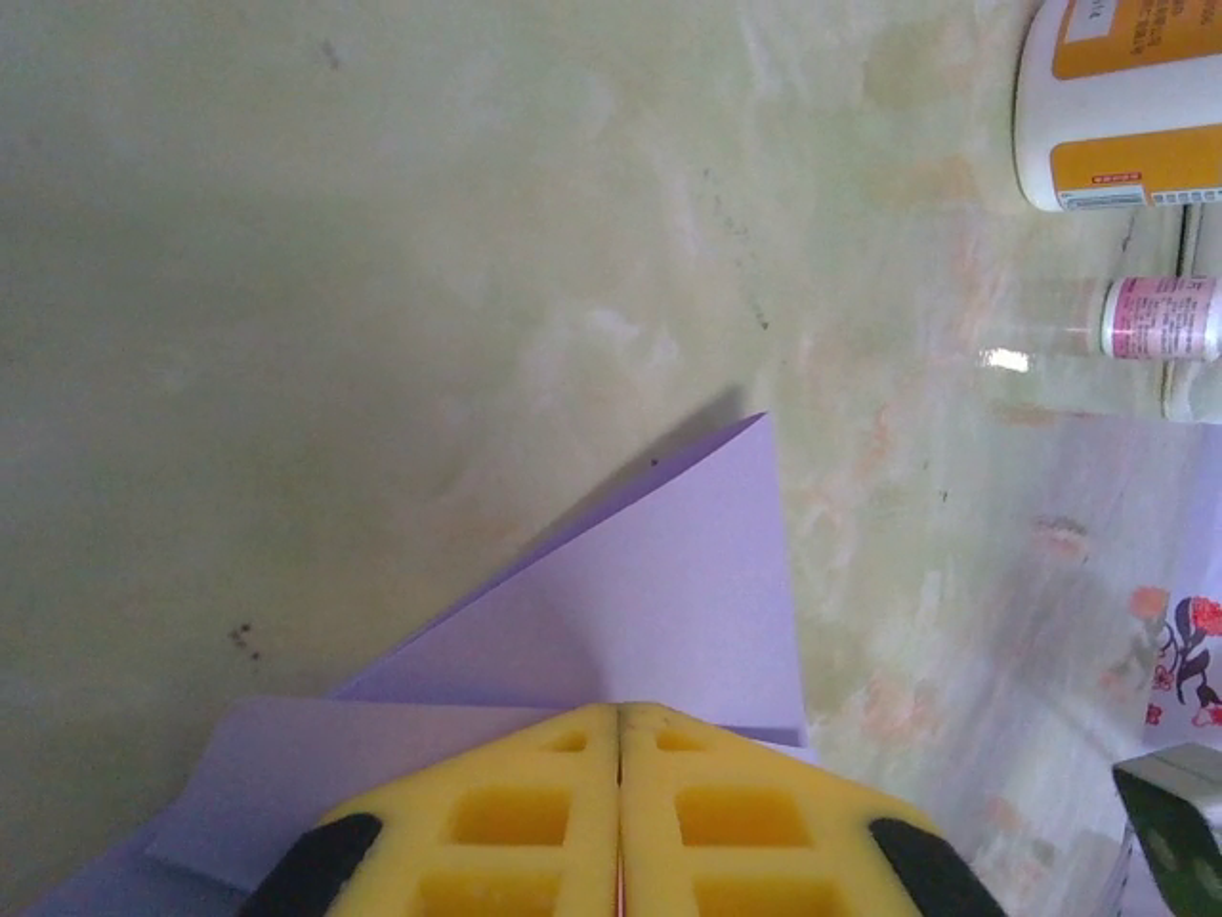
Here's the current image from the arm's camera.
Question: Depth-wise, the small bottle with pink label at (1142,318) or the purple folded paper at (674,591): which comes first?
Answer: purple folded paper

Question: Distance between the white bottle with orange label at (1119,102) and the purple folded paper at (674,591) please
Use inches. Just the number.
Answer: 5.8

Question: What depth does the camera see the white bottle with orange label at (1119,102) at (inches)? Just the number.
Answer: 6.2

